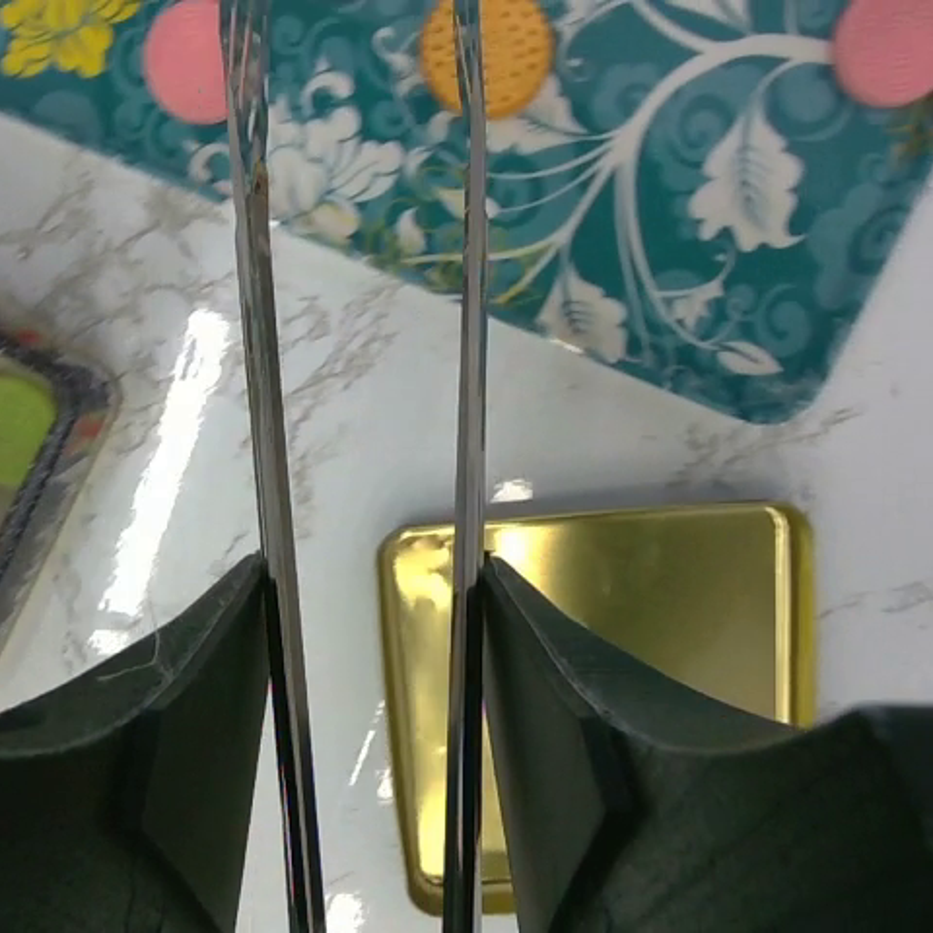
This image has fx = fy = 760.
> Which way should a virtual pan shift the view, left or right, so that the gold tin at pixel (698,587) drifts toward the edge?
Left
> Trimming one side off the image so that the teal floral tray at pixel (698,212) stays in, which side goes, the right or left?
Left
